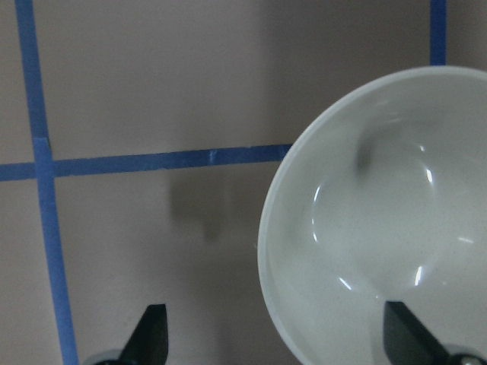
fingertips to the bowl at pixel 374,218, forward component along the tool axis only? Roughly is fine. 5 centimeters
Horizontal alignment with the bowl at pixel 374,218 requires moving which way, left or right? right
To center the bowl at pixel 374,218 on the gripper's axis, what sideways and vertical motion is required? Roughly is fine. 6 centimeters to the right, then 3 centimeters up
